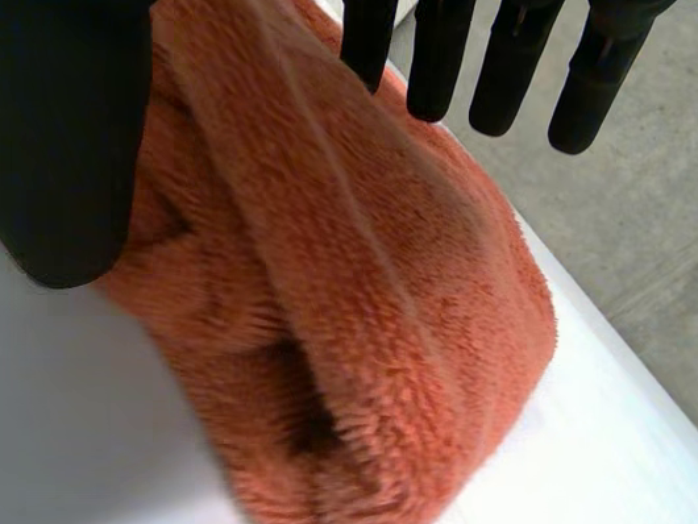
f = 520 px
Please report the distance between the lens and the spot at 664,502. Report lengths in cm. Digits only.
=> 28.9
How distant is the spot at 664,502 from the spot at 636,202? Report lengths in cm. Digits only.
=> 43.1
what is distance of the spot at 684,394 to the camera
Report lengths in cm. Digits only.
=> 57.5
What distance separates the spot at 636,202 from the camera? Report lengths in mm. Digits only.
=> 624
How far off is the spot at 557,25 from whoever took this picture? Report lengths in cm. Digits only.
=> 70.7
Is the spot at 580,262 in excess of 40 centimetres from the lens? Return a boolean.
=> true
